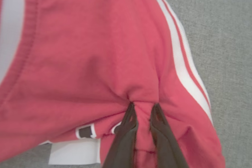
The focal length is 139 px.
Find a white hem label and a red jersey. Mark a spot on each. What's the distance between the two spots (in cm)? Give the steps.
White hem label: at (73, 154), depth ~ 9.8 cm
Red jersey: at (76, 55), depth ~ 9.7 cm
Gap in the image plane ~ 7.1 cm
Depth gap = 9.8 - 9.7 = 0.1 cm
Straight-line distance = sqrt(gap in the image plane**2 + depth gap**2) = sqrt(7.1**2 + 0.1**2) = 7.1 cm
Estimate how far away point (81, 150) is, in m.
0.10
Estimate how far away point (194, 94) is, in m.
0.10
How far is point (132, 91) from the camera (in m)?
0.09
